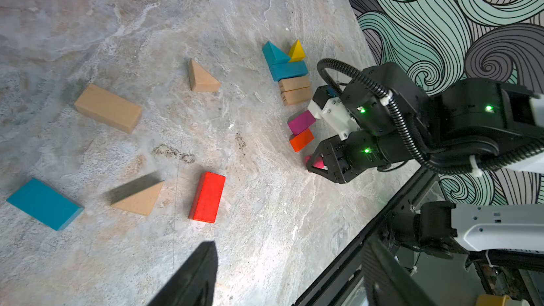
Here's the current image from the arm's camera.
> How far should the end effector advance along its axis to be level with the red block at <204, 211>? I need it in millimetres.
146 millimetres
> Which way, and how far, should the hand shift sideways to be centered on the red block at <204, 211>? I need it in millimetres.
Left 110 millimetres
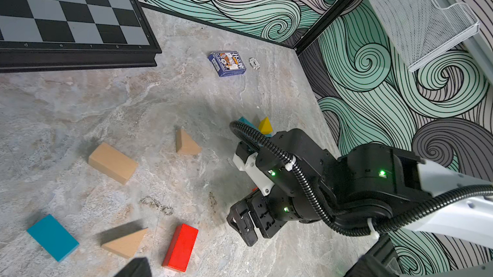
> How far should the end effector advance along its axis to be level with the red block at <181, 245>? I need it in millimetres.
168 millimetres
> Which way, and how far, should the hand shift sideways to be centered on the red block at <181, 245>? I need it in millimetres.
Left 104 millimetres
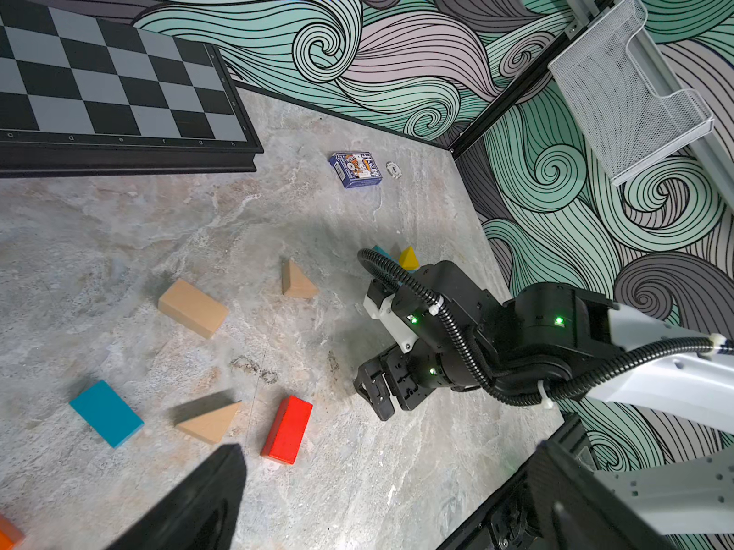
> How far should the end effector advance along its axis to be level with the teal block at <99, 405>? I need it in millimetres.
122 millimetres
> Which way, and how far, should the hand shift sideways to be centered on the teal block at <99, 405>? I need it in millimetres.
Left 238 millimetres
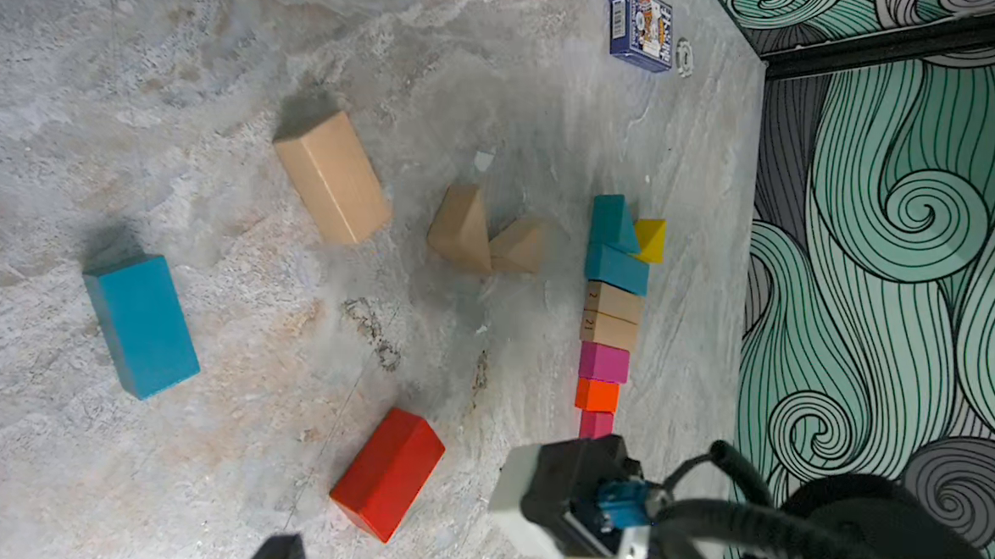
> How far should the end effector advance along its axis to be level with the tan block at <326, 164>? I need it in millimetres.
202 millimetres
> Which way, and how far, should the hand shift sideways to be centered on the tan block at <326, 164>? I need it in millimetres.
Left 71 millimetres
